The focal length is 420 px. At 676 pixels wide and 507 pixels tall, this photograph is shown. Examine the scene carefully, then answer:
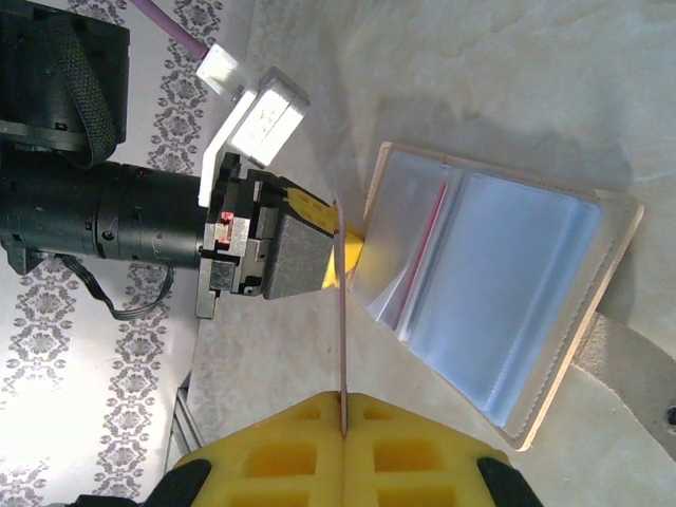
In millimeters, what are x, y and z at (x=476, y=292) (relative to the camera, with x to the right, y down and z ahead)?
(63, 15, 188)

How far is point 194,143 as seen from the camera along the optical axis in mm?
672

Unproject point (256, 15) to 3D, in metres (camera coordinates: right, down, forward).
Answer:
(-0.122, -0.360, 0.611)

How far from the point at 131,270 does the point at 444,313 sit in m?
0.575

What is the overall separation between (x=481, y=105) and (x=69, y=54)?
0.194m

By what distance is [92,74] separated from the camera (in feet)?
0.614

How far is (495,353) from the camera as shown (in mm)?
175

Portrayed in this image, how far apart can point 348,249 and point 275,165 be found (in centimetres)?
22.9

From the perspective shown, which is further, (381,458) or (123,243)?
(123,243)

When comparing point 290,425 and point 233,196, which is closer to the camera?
point 290,425

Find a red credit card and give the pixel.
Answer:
[342,306]

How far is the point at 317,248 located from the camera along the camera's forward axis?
24.4 cm

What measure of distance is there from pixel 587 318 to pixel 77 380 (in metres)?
0.691

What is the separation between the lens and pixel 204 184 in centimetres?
21.1

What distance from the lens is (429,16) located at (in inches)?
10.15

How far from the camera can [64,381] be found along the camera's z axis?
609mm

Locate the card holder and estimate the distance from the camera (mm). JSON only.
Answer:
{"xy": [607, 254], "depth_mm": 148}

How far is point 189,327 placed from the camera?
2.269 ft

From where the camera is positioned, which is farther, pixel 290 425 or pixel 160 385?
pixel 160 385
